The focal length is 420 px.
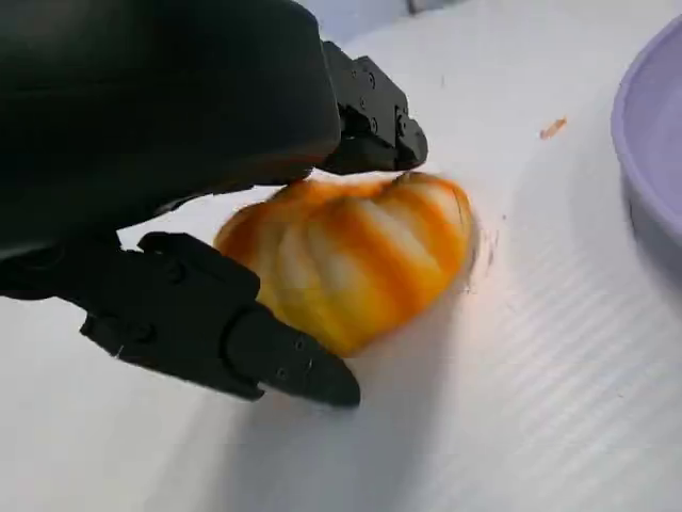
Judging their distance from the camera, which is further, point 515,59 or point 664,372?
point 515,59

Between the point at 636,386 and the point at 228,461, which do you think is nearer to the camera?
the point at 636,386

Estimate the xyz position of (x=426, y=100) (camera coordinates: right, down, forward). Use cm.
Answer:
(4.9, -9.7, 25.9)

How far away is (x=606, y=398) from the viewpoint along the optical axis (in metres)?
0.108

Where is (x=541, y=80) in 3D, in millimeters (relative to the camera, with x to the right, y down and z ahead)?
(102, -93, 217)

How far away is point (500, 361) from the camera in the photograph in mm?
128

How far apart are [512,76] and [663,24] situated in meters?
0.069

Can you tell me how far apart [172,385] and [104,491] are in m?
0.047

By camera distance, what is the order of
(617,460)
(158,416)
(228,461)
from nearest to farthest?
1. (617,460)
2. (228,461)
3. (158,416)

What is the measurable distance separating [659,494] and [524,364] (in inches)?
1.65

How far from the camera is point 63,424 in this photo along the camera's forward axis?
0.214 meters

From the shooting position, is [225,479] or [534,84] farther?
[534,84]

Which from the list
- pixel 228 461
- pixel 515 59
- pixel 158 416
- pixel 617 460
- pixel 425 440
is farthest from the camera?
pixel 515 59

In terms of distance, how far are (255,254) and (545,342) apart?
0.097m

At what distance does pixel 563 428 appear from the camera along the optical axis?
0.354 feet

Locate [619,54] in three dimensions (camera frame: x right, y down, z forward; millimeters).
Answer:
(132, -99, 201)

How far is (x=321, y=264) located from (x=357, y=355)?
0.041 m

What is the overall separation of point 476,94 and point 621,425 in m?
0.191

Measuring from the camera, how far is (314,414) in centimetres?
14.7

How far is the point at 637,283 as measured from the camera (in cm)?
12.4

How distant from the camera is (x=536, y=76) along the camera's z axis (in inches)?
8.72

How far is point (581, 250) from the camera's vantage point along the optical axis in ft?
0.463

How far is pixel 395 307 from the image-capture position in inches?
5.51
